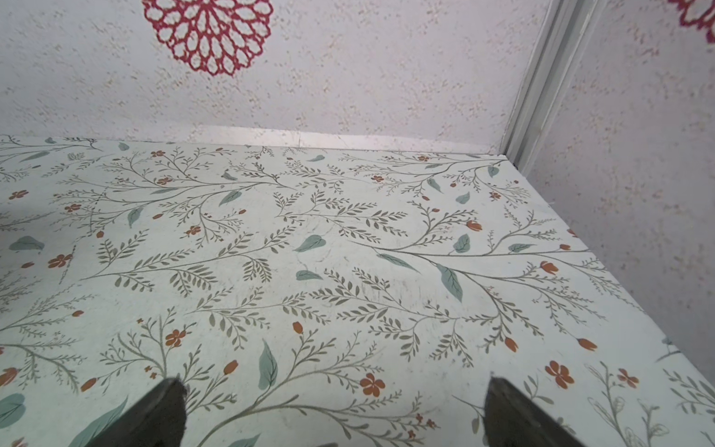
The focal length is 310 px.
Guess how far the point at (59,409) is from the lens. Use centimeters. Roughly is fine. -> 17 centimeters
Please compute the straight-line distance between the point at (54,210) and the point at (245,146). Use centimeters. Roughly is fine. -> 23 centimeters
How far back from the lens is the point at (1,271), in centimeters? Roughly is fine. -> 24 centimeters
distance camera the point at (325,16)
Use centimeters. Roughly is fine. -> 41 centimeters
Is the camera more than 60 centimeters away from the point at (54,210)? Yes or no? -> no
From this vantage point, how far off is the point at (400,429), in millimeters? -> 185 millimeters
